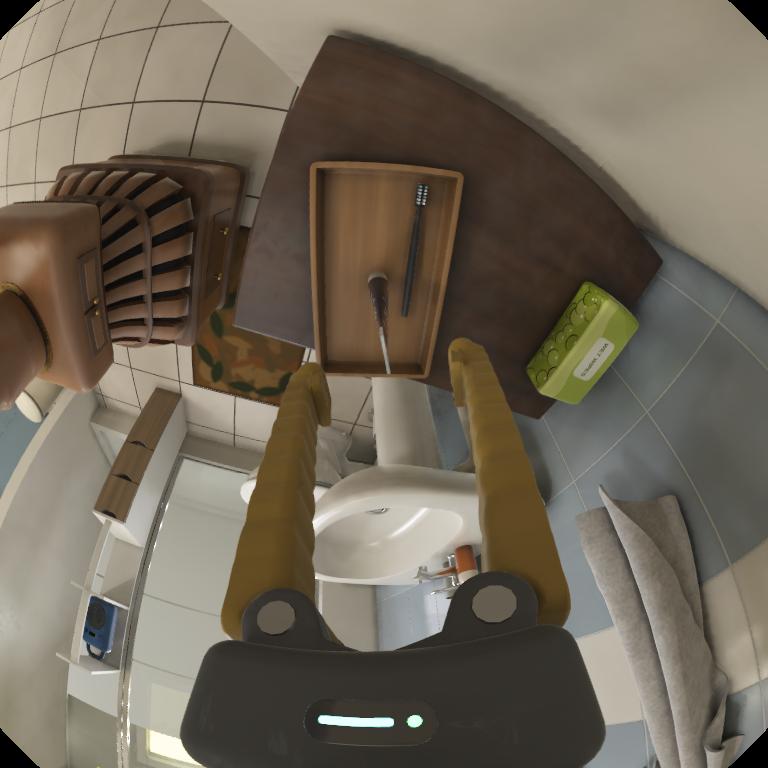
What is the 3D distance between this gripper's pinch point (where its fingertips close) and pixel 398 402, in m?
0.707

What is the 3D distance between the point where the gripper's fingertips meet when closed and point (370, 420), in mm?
1301

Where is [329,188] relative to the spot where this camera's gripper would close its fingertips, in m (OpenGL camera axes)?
(-0.067, 0.221, -0.074)

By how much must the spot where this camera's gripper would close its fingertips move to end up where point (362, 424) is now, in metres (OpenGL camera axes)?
(-0.111, -0.208, -1.313)

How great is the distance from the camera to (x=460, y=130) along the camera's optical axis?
0.269m

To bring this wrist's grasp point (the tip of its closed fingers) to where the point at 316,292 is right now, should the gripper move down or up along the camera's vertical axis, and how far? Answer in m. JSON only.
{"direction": "up", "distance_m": 0.110}

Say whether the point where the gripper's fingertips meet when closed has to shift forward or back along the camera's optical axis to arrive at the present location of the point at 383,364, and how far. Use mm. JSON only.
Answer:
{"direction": "forward", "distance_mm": 246}

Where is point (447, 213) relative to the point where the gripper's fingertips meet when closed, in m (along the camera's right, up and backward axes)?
(0.073, 0.199, -0.095)

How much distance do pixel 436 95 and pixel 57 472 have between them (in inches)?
81.74

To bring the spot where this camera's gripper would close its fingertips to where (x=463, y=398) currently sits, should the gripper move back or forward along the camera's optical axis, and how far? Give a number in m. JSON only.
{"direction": "back", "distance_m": 0.034}

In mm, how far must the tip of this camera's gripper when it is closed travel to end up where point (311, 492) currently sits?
125

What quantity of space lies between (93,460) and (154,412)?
0.835m

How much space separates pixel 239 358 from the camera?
1232 millimetres

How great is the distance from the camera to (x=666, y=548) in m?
0.255

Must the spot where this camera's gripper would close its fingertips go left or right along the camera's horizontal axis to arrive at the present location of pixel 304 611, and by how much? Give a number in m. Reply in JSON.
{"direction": "left", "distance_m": 0.020}

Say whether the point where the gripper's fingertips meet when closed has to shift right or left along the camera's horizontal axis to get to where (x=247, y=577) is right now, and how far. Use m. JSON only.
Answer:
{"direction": "left", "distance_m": 0.039}

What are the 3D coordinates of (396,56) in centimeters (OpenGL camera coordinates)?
(1.4, 36.1, -20.5)

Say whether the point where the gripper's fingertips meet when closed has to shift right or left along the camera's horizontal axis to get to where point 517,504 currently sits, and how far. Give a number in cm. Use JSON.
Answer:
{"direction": "right", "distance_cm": 3.4}

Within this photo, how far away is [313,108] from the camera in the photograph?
0.802 ft

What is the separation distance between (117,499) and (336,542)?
2.962 ft
